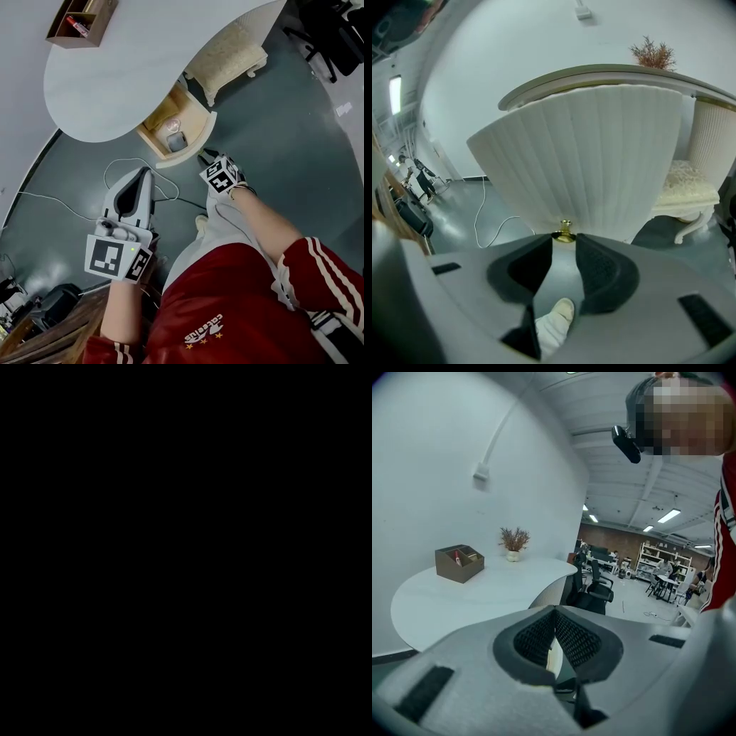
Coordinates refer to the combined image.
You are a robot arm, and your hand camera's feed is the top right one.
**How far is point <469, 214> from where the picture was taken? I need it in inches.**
It's 45in away.

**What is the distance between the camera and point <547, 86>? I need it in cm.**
About 17cm.

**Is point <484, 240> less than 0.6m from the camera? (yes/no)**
No.

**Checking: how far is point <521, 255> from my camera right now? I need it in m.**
About 0.06m from the camera.

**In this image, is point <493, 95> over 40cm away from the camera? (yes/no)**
Yes.

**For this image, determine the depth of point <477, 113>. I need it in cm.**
Maybe 96cm.

